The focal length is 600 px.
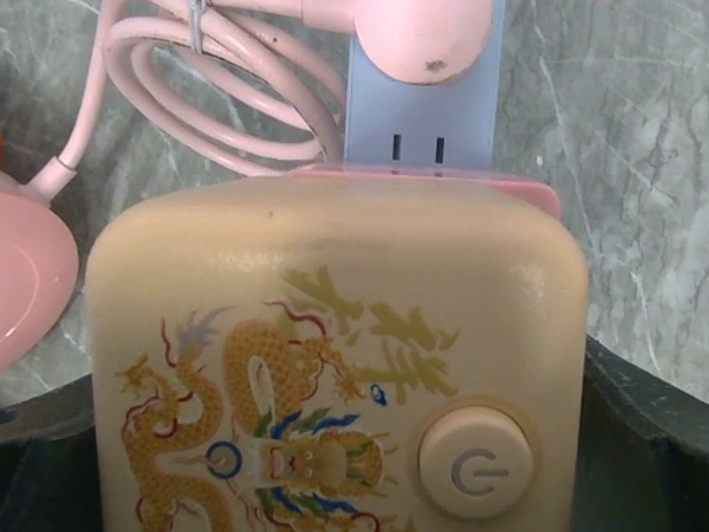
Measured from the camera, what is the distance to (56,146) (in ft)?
0.982

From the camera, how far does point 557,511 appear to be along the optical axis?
0.248 ft

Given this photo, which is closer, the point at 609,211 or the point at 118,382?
the point at 118,382

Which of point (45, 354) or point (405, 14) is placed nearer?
point (405, 14)

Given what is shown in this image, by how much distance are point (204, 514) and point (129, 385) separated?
0.060 ft

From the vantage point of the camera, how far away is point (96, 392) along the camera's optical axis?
0.251 feet

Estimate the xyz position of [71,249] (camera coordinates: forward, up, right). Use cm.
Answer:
(26.5, 0.7, -11.8)

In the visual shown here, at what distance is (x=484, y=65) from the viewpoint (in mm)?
149

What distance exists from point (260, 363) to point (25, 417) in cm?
3.4

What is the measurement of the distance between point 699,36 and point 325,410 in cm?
26.9

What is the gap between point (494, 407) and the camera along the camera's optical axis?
0.240 feet

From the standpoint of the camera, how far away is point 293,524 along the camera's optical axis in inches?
2.95

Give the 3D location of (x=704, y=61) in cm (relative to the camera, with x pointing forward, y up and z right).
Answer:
(25.2, 9.3, 15.9)

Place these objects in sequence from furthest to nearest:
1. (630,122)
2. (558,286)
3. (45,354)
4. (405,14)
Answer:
(45,354), (630,122), (405,14), (558,286)

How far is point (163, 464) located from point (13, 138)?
0.280 meters

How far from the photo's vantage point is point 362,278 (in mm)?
71

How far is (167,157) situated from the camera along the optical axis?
29.1 cm

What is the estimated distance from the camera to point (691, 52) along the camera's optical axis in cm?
25.3

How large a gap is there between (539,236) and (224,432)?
45 mm

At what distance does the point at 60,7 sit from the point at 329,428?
29.9 cm

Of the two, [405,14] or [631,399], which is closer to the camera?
[631,399]

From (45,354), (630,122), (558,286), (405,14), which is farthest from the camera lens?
(45,354)

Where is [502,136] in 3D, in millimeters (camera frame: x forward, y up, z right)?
(267, 59, 68)
